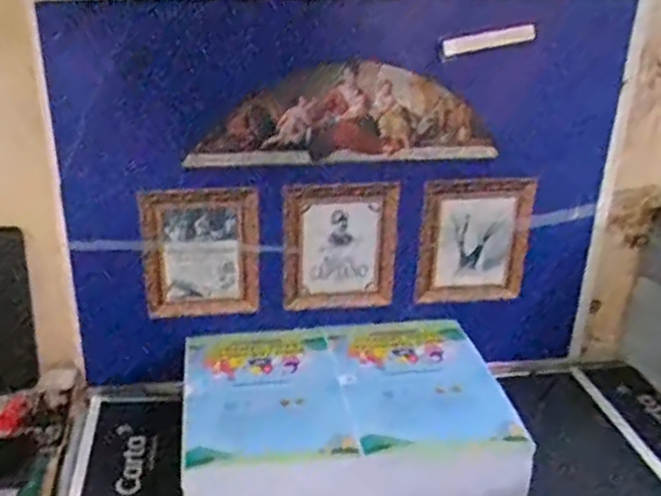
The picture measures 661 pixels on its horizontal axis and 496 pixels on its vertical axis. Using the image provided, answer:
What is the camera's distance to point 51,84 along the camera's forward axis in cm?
66.3

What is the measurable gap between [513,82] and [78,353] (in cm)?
54.9

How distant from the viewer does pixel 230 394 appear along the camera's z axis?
69.8 centimetres

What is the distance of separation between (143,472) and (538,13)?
0.60 metres

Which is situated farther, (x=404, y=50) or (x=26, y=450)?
(x=404, y=50)

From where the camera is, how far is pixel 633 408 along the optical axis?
825 millimetres

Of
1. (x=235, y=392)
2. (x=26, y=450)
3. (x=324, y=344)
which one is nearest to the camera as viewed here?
(x=26, y=450)

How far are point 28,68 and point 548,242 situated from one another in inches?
23.33

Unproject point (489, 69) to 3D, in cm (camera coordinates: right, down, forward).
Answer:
(16.3, -18.3, 73.5)

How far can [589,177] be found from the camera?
795 mm

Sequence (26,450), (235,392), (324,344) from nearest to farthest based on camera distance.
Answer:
(26,450)
(235,392)
(324,344)

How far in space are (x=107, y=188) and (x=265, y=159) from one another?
0.544 feet

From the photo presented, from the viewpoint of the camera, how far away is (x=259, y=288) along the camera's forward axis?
0.78 metres

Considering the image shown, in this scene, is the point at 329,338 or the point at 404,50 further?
the point at 329,338

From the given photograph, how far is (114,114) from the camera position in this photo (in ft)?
2.23

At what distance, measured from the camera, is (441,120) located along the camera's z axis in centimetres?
74.1

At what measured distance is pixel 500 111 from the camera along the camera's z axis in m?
0.75

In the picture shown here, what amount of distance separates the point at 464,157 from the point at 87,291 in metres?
0.43

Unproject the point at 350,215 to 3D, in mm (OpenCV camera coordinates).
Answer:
(21, -35, 766)

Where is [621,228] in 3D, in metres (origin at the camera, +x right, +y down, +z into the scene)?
(0.341, -0.022, 0.853)

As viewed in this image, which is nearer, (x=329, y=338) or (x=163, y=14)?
(x=163, y=14)

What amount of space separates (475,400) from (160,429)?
326 millimetres

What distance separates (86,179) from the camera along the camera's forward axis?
706 millimetres
